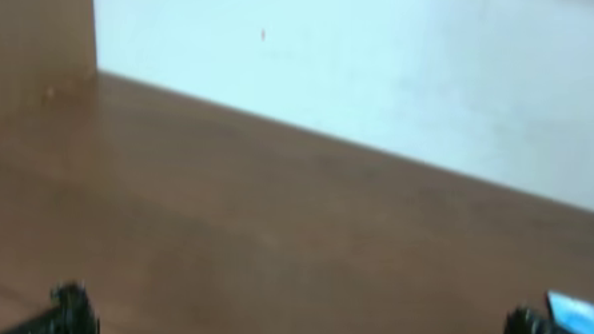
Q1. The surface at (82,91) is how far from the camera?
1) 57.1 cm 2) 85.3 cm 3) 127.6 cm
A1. 2

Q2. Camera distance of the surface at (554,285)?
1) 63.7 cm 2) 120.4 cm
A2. 1

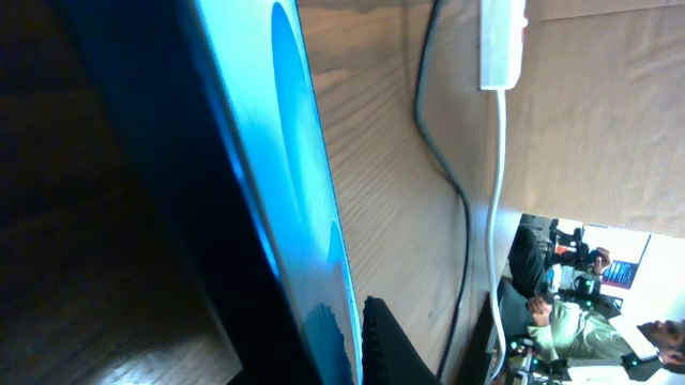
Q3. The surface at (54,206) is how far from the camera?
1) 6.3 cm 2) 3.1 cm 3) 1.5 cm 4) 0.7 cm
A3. 1

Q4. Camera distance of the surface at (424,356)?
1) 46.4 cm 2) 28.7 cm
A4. 2

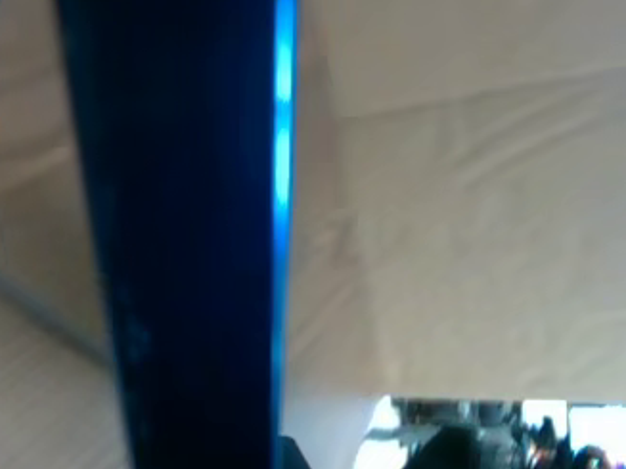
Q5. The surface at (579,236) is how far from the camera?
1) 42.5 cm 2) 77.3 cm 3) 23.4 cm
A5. 2

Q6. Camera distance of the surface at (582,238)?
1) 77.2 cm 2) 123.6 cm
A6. 1

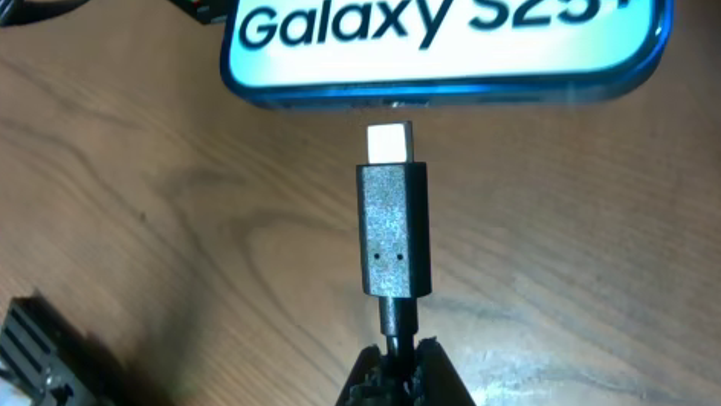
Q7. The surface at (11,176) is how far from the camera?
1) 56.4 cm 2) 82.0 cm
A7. 1

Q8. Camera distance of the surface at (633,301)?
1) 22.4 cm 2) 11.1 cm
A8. 1

